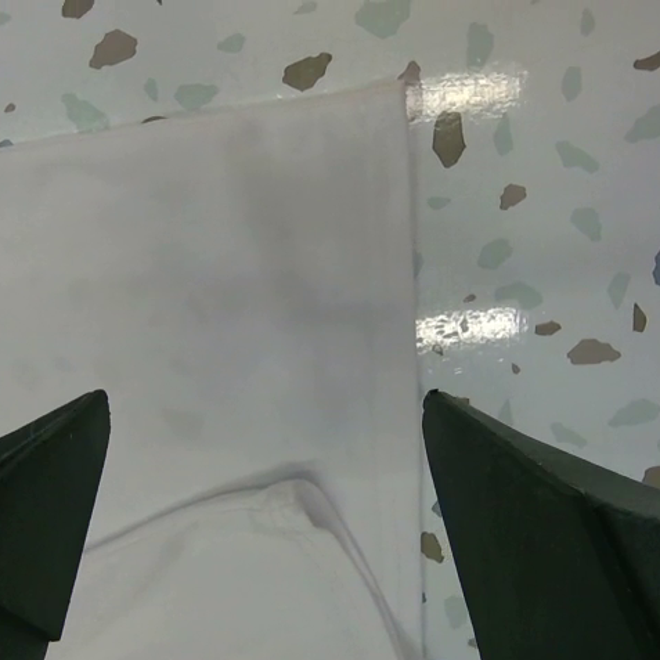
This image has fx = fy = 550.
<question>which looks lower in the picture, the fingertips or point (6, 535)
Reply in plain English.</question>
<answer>Point (6, 535) is lower in the picture.</answer>
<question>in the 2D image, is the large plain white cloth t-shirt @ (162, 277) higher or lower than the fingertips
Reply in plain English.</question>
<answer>In the 2D image, the large plain white cloth t-shirt @ (162, 277) appears higher than the fingertips.</answer>
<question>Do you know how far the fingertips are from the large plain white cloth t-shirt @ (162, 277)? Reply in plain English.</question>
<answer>Right now, the large plain white cloth t-shirt @ (162, 277) is 111mm from the gripper tips.</answer>
